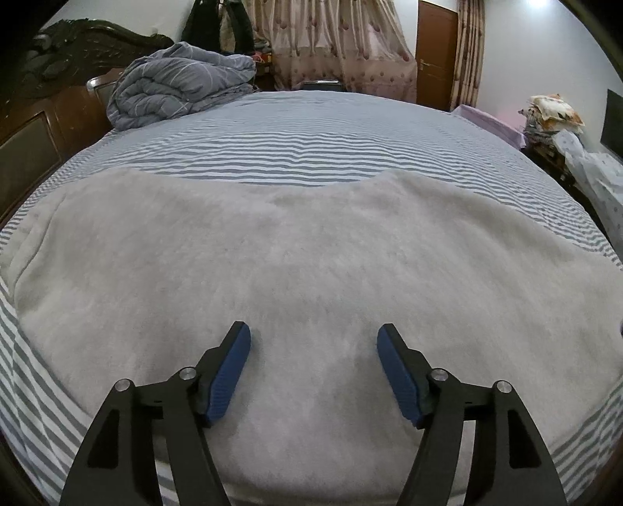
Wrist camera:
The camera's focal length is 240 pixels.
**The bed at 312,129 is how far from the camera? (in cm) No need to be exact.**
40

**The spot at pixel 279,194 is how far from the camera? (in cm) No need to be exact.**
20

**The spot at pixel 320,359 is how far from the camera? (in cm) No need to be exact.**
11

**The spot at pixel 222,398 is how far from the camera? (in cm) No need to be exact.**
7

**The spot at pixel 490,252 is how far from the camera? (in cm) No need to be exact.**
17

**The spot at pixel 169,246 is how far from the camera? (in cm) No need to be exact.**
15

